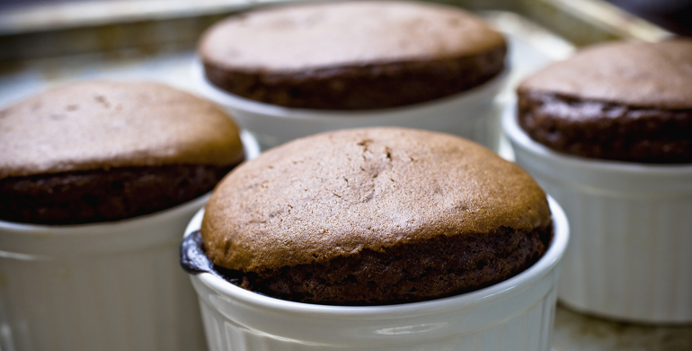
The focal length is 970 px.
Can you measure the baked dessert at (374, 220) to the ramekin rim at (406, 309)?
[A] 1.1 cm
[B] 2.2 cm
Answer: B
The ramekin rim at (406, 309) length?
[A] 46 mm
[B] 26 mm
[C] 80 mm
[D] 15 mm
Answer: C
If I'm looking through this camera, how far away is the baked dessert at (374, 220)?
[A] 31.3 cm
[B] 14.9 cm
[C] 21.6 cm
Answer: C
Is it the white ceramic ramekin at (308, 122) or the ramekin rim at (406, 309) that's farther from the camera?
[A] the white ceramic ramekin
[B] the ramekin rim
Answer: A
